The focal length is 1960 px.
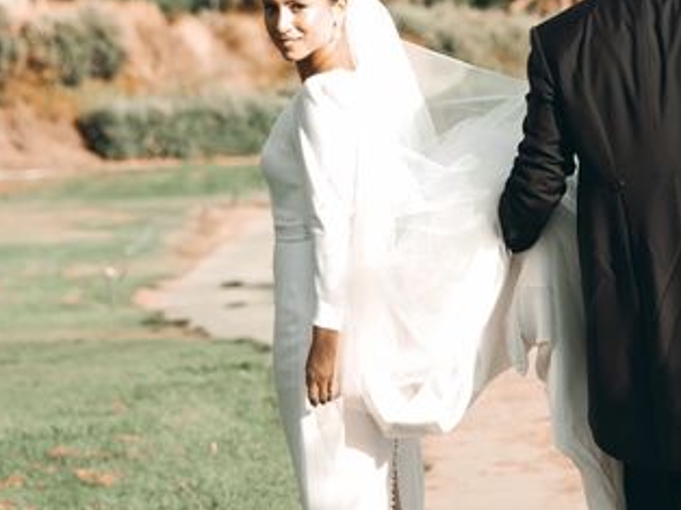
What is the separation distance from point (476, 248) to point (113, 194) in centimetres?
3640

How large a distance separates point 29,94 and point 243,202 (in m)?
16.1

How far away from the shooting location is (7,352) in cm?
1714

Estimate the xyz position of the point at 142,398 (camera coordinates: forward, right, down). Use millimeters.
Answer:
(12904, -1309, 944)

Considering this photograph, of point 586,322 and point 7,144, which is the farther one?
point 7,144

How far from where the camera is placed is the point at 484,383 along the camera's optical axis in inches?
205

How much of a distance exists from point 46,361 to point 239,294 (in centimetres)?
504

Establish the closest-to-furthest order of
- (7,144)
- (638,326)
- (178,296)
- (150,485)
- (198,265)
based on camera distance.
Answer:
(638,326) → (150,485) → (178,296) → (198,265) → (7,144)

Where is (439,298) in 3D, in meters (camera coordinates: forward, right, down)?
(5.01, 0.25, 0.11)

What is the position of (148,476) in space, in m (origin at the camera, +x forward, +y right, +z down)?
(9.85, -0.97, 1.11)

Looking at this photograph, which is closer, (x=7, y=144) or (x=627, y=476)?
(x=627, y=476)

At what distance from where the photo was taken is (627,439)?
477 cm

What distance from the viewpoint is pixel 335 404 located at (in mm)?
5149

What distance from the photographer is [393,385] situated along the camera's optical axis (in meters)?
5.05

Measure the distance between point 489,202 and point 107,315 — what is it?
15234mm

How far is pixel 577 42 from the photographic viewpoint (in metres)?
4.76

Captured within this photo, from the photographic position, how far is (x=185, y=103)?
5124 cm

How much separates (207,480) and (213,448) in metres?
1.06

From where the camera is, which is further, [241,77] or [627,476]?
[241,77]

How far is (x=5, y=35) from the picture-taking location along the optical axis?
165 feet

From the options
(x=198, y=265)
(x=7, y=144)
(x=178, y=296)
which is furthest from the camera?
(x=7, y=144)

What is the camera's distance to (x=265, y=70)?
2247 inches

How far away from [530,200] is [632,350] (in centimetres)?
44
